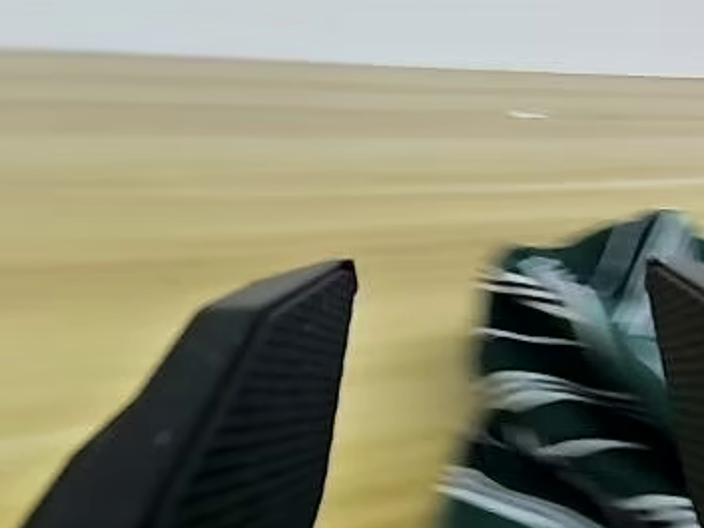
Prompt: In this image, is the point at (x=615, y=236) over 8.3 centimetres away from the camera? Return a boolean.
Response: True

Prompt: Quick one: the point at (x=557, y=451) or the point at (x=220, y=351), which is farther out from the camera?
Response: The point at (x=557, y=451).

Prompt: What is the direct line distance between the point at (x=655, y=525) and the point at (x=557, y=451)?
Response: 2.9 centimetres.

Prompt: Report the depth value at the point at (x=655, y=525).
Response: 13.3 centimetres.

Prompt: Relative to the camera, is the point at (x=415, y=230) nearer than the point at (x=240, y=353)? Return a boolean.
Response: False

